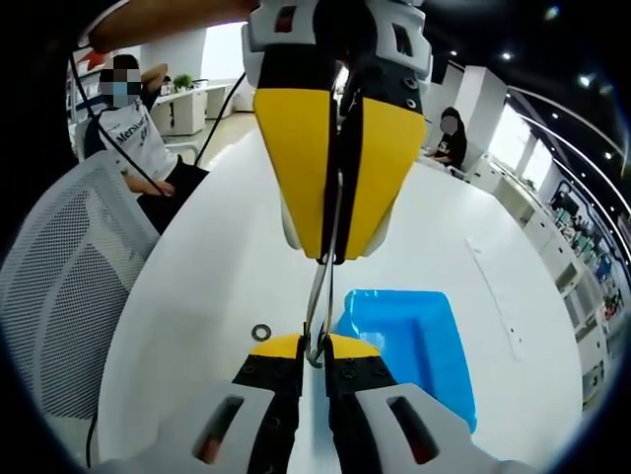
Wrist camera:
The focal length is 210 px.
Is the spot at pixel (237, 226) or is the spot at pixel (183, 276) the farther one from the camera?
the spot at pixel (237, 226)
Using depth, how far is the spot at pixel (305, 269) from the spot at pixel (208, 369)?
0.164 m
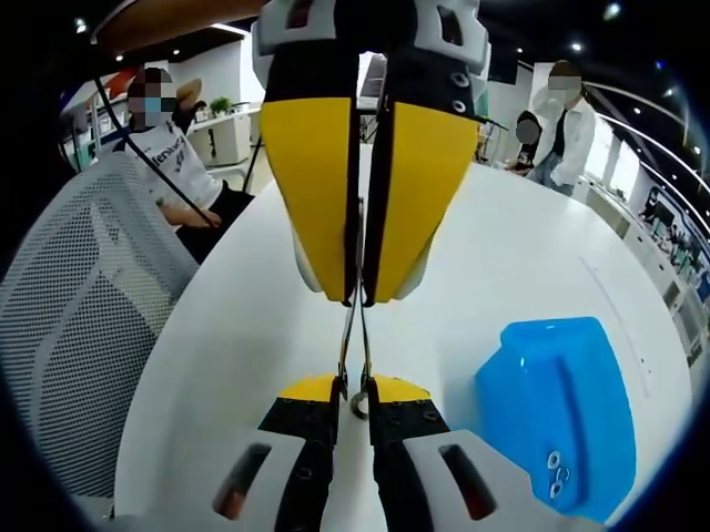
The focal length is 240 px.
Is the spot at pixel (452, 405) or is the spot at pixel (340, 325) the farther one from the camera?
the spot at pixel (340, 325)
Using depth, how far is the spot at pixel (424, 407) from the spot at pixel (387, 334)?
0.094 m
